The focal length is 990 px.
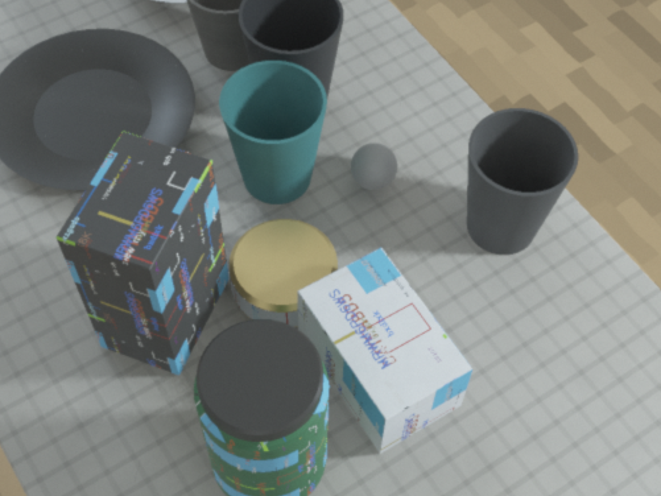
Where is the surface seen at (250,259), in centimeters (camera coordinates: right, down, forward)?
(-6.3, 0.9, 77.3)

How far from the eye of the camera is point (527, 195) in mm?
725

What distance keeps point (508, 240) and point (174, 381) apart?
0.29 metres

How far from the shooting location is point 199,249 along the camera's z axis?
70.6 cm

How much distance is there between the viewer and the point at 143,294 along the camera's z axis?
65.8 cm

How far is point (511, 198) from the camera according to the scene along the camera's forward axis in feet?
2.40

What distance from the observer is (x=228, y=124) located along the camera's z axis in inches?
29.96

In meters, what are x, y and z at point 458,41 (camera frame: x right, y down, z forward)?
(0.253, -0.409, 1.972)

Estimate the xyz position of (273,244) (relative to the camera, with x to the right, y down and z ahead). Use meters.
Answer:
(-0.045, -0.003, 0.780)

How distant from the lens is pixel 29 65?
904 mm

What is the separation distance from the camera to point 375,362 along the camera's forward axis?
693mm

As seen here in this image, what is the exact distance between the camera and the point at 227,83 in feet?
2.57

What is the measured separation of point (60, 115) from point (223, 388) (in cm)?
39.5

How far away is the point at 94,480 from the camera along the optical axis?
28.07 inches

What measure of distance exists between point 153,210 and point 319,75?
24.3 cm

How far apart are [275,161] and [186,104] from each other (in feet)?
0.48
